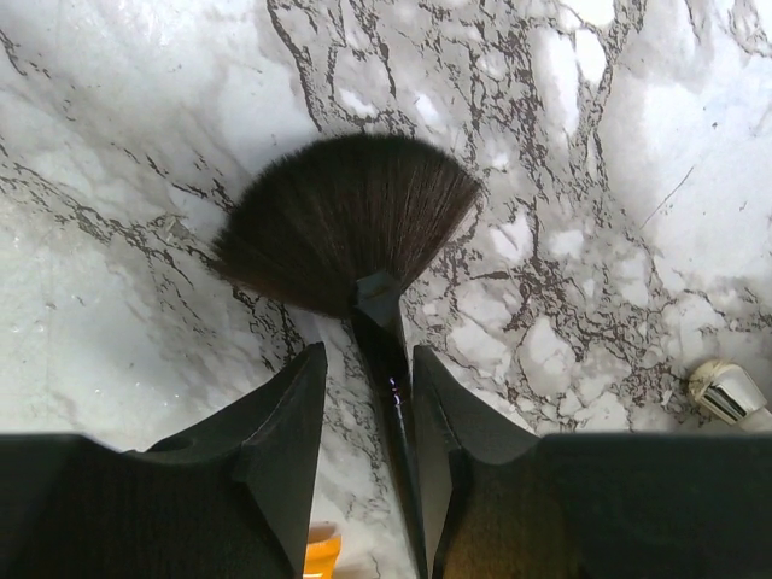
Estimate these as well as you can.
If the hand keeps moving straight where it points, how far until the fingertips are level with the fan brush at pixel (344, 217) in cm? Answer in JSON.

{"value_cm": 2.4}

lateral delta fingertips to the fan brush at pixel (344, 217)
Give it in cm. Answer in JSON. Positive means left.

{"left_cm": 0.6}

